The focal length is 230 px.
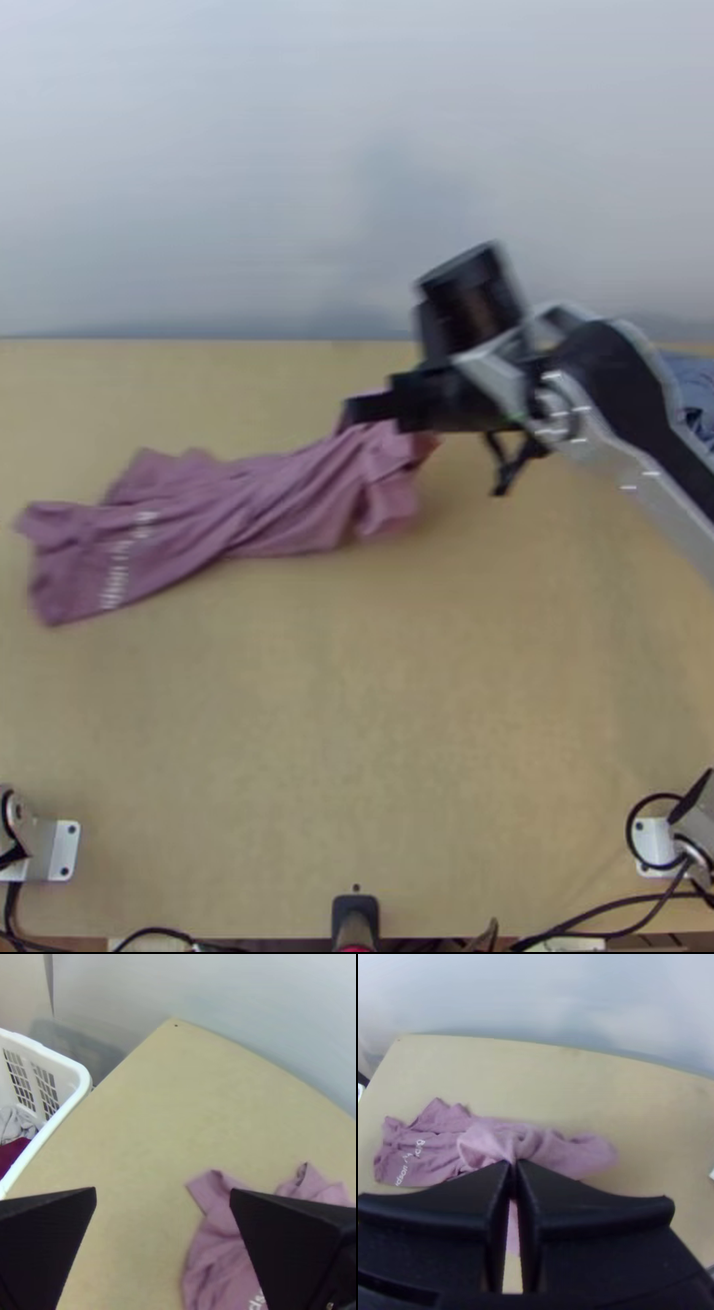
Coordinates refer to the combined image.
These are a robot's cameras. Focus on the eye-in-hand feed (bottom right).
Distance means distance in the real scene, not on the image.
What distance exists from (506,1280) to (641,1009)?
549mm

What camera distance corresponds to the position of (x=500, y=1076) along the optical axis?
1.572ft

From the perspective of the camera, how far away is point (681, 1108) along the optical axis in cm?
38.0

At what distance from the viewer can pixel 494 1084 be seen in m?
0.473

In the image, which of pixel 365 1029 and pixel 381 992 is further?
pixel 365 1029

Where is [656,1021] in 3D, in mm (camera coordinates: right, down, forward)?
(248, -211, 369)

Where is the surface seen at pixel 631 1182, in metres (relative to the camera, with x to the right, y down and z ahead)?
(0.163, 0.089, 0.357)

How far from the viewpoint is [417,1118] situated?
477 mm

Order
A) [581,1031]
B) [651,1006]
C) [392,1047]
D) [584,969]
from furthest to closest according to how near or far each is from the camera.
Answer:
[392,1047]
[581,1031]
[651,1006]
[584,969]

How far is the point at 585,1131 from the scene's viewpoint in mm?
403

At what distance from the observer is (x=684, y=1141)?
1.177ft

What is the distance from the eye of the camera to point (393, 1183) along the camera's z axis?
43.3 centimetres

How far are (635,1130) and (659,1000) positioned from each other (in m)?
0.247

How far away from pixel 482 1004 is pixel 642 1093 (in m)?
0.401

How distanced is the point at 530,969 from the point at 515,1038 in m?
0.222

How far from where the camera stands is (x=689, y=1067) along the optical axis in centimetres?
44.9

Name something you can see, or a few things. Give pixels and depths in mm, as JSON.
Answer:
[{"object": "shirt", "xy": [438, 1142], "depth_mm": 444}]

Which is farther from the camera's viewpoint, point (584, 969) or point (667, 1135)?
point (667, 1135)
